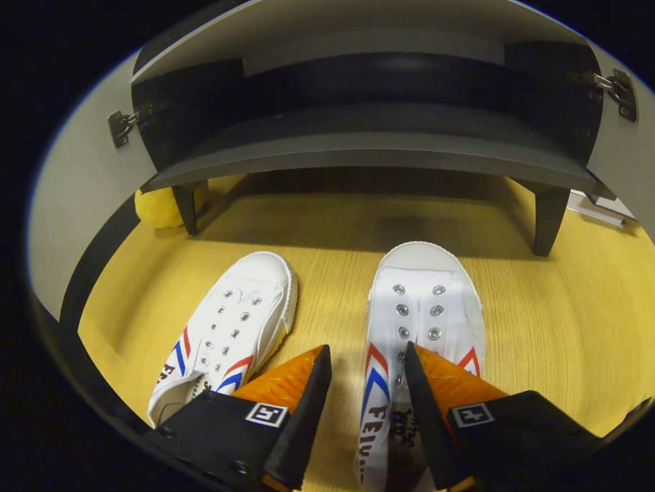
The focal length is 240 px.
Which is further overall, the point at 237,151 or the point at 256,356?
the point at 237,151

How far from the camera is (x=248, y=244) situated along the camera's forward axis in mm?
264

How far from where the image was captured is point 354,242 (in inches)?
9.22

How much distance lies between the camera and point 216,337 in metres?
0.145

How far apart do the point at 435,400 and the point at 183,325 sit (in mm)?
244

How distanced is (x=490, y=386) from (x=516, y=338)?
96mm

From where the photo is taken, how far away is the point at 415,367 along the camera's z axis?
0.324 feet

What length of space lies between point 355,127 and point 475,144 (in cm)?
9.9

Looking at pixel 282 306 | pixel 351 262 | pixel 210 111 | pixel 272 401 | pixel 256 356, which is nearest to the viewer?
pixel 272 401

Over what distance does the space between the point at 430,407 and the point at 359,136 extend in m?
0.188

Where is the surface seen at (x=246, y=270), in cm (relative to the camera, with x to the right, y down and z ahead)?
(-7.2, 2.4, 19.4)

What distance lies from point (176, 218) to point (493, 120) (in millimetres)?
453

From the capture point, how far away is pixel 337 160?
0.143 meters

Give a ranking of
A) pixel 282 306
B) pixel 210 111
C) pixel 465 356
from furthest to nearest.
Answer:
pixel 210 111
pixel 282 306
pixel 465 356

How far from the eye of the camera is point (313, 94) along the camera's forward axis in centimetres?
35.9

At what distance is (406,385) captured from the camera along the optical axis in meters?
0.108

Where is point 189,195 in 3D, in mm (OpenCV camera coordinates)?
(-193, -79, 270)

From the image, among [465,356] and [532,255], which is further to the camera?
[532,255]

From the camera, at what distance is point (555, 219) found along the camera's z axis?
0.456 ft

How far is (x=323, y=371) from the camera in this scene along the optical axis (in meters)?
0.114

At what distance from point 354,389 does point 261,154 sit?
20.8 cm

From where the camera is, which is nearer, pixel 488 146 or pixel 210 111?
pixel 488 146

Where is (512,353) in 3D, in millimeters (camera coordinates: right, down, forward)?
(139, 97, 117)
